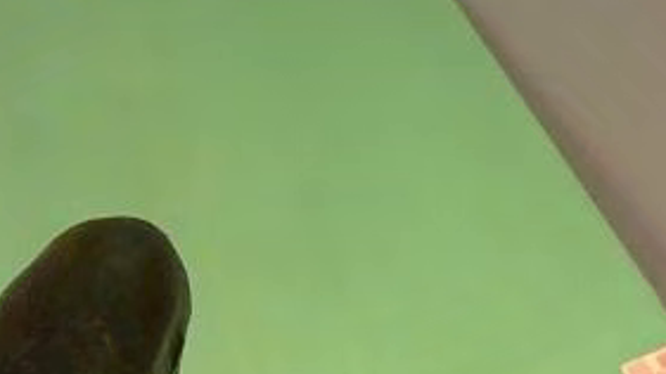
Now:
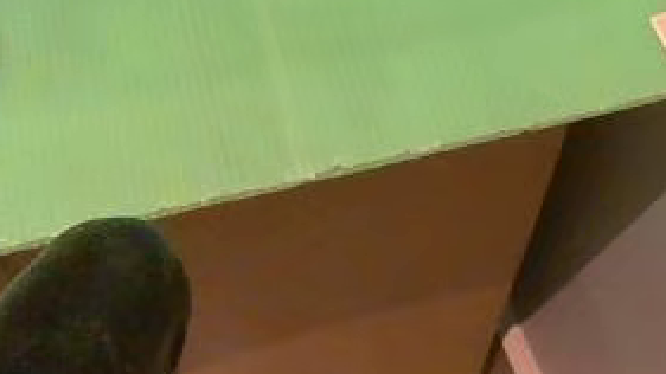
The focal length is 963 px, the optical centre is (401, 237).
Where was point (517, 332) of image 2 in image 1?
out of view
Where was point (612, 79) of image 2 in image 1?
out of view
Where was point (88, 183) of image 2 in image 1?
out of view
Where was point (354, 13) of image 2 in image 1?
out of view
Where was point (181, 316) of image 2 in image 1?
on the gripper
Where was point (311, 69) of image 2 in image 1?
out of view
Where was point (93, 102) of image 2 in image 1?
out of view
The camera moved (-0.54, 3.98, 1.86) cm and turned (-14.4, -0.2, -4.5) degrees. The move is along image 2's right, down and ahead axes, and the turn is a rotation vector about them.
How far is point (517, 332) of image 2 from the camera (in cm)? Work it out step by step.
Same point in image 1: out of view, so can't triangulate
Depth ≈ 73.1 cm
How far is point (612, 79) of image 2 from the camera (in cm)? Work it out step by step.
Same point in image 1: out of view, so can't triangulate
Depth ≈ 31.3 cm
